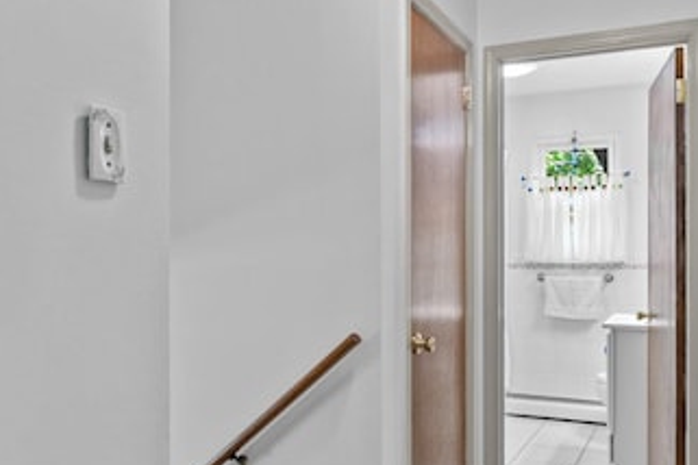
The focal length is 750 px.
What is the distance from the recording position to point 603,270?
5.55 metres

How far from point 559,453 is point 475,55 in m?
2.60

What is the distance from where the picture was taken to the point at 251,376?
243 cm

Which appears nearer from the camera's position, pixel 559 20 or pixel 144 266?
pixel 144 266

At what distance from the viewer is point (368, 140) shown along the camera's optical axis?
227 centimetres

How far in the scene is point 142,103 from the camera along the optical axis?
1.30 m

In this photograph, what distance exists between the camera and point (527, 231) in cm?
583

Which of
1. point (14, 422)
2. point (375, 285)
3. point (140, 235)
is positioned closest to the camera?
point (14, 422)

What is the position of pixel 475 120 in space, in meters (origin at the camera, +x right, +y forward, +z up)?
(0.53, 3.20, 0.47)

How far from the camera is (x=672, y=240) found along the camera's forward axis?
10.00 ft

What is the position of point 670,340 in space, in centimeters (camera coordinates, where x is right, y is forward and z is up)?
(130, 301, -44)

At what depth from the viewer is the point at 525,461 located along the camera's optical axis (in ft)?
14.3

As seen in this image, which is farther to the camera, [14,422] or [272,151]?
[272,151]

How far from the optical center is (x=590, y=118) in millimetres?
5699

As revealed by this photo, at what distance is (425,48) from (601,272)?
3.46m

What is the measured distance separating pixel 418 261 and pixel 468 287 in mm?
598

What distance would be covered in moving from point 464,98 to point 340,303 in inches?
46.7

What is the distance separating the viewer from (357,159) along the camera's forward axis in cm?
229

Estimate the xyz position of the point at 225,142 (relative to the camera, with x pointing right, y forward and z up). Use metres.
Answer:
(-0.42, 2.52, 0.30)

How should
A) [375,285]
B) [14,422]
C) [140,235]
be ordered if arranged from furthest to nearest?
[375,285]
[140,235]
[14,422]

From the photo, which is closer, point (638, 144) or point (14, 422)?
point (14, 422)

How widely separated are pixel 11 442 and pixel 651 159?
11.2 ft

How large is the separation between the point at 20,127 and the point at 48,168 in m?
0.07
